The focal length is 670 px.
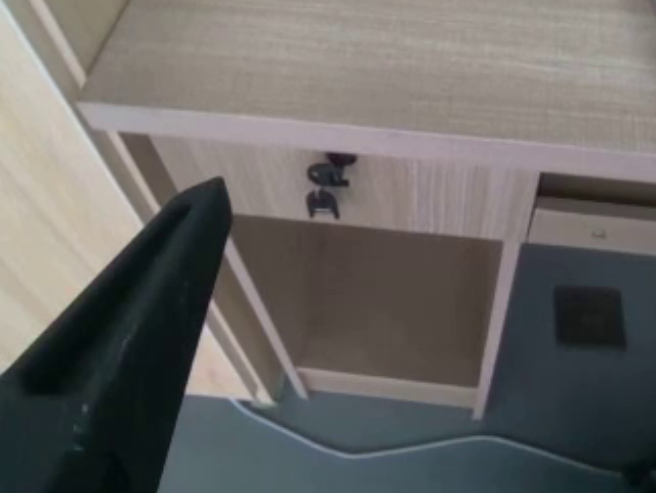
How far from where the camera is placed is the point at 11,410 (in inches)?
3.36

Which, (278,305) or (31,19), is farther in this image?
(278,305)

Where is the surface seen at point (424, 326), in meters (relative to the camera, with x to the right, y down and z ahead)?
(0.140, 0.115, 0.963)

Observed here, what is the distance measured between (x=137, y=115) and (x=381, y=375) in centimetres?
58.0

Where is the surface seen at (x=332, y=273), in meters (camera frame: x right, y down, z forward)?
(0.010, 0.040, 1.021)

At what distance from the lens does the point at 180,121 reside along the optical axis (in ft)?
1.499

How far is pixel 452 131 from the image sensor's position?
0.416 metres

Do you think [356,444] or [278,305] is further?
[356,444]

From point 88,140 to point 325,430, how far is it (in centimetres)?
66.1

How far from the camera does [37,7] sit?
428mm

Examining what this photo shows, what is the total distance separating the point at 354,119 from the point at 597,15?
19.9cm

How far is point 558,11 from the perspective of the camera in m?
0.466

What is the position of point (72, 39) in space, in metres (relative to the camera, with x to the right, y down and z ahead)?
(-0.162, -0.134, 0.457)

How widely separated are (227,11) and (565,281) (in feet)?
2.665

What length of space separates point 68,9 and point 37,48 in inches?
1.33

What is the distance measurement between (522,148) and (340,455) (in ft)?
2.344

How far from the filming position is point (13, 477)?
0.077m

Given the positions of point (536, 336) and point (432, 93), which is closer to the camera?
point (432, 93)

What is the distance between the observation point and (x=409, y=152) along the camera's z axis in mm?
433

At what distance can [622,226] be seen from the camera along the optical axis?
19.27 inches

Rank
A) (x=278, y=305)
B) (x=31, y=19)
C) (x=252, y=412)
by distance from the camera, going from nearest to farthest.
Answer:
(x=31, y=19) → (x=278, y=305) → (x=252, y=412)

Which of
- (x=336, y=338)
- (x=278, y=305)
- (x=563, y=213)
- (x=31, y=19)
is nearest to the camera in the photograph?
(x=31, y=19)

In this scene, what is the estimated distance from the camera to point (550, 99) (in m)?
0.422
